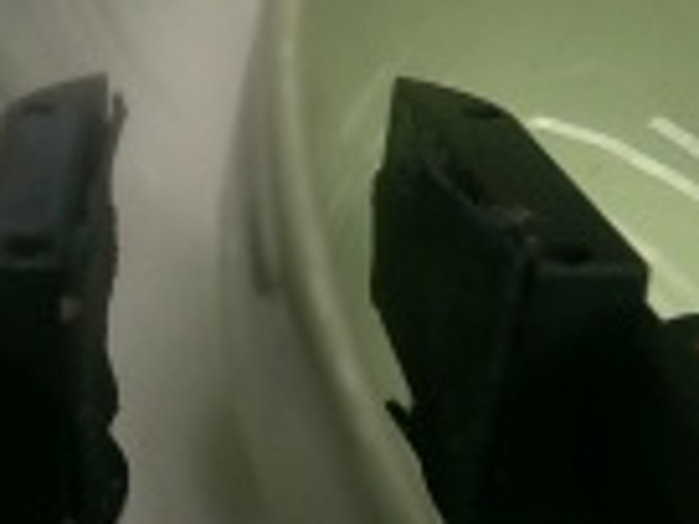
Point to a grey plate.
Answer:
[79, 59]

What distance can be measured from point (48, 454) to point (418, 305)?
0.101 ft

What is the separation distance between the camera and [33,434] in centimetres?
7.4

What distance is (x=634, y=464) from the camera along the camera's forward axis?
74 mm

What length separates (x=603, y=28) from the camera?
15.3 centimetres

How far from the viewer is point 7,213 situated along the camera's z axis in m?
0.077

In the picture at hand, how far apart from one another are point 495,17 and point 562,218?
2.83 inches

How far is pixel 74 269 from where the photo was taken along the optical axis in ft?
0.241

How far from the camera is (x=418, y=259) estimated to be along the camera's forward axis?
9.0cm

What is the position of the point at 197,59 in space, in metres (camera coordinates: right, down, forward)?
(-0.020, -0.027, 0.145)

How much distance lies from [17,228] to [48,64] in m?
0.059

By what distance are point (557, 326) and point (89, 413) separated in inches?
1.24

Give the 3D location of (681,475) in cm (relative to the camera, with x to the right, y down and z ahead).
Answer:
(1.8, 1.1, 6.8)

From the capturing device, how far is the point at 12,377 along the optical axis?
0.073 meters

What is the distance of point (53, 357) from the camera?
0.240 ft
